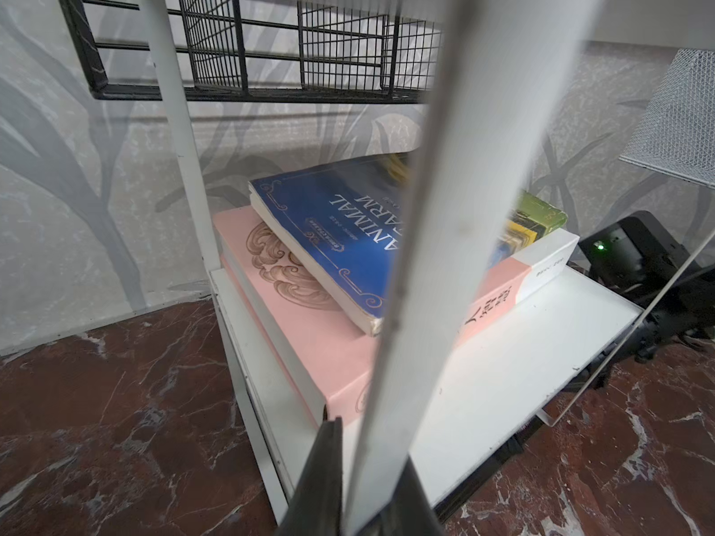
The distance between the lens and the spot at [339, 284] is 15.4 cm.
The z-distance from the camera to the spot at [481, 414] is 16.7 cm.
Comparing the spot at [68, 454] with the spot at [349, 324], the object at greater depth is the spot at [68, 454].
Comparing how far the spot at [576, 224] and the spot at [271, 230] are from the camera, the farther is the spot at [576, 224].
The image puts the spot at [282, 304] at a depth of 16.6 cm.
